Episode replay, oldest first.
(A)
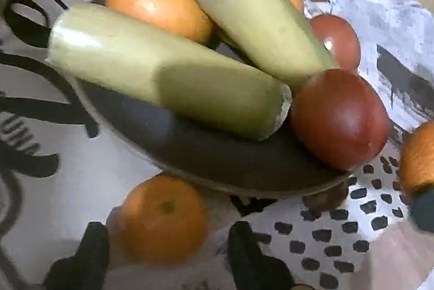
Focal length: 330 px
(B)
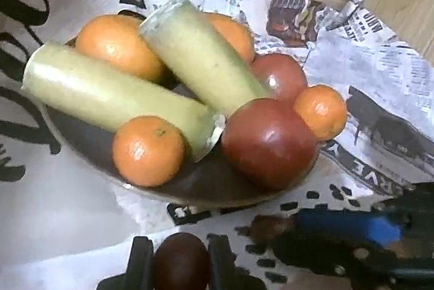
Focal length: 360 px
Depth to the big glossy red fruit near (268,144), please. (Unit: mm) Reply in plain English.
Its depth is about 173mm.
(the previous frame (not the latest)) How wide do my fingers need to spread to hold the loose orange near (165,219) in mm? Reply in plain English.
Close to 33mm.
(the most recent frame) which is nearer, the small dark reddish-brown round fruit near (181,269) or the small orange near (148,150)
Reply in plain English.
The small dark reddish-brown round fruit is nearer the lens.
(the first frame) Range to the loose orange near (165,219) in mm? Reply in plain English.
Close to 115mm.
